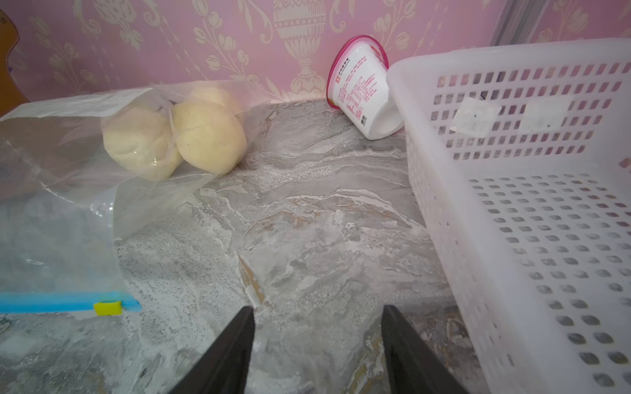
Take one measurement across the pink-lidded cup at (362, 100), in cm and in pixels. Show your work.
Physical size: about 12.5 cm
Edge pixels: (347, 41), (372, 139)
Size in pixels = sqrt((372 - 347)^2 + (139 - 41)^2) = 101 px
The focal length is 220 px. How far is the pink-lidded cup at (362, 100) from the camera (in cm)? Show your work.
Depth = focal length * physical size / size in pixels = 220 * 12.5 / 101 = 27.2 cm
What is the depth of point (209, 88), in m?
0.281
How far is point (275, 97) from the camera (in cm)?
42.4
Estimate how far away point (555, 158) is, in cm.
22.7
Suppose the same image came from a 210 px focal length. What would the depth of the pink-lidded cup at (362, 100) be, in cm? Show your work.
Depth = focal length * physical size / size in pixels = 210 * 12.5 / 101 = 26.0 cm
